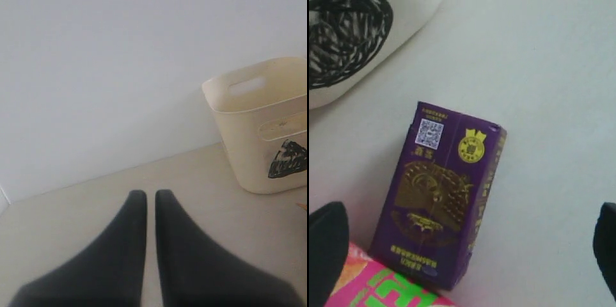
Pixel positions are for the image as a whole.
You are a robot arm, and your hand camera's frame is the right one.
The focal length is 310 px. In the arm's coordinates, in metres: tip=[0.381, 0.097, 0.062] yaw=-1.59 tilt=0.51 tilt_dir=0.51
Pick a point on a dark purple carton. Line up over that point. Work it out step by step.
Dark purple carton: at (440, 194)
Spot straight below the gripper: (502, 202)
Gap right in the image ≈ -0.026 m
Gap up in the image ≈ 0.007 m
Image right, in the arm's axes = (cos(yaw), sin(yaw)) = (cos(-1.59), sin(-1.59)) = (-0.019, -1.000)
Image up, in the arm's axes = (-sin(yaw), cos(yaw)) = (1.000, -0.019)
Move = gap right * image right + gap up * image up = -0.026 * (-0.019, -1.000) + 0.007 * (1.000, -0.019) = (0.007, 0.026) m
Target = tip + move = (0.381, 0.097) + (0.007, 0.026) = (0.388, 0.123) m
Length of the move = sqrt(0.007^2 + 0.026^2) = 0.027 m
Already lined up (within 0.02 m)? 0.027 >= 0.02, so no
